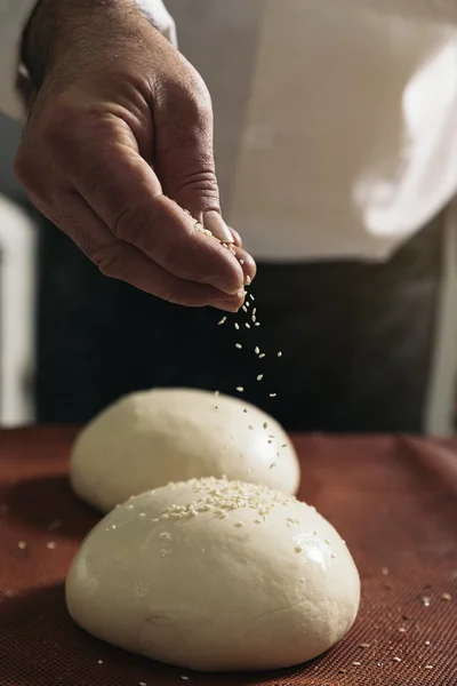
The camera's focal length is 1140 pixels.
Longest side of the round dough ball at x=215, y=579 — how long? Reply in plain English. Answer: close to 11.3 cm
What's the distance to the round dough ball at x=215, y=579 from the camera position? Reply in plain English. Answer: I'd say 44.0 cm.
